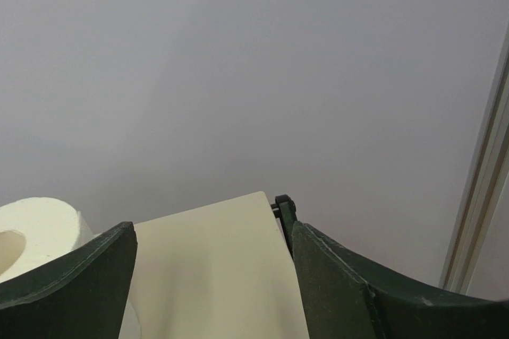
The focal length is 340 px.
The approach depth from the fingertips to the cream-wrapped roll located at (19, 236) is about 1.7 centimeters.
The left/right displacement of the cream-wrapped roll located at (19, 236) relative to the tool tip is 10.7 centimeters left.
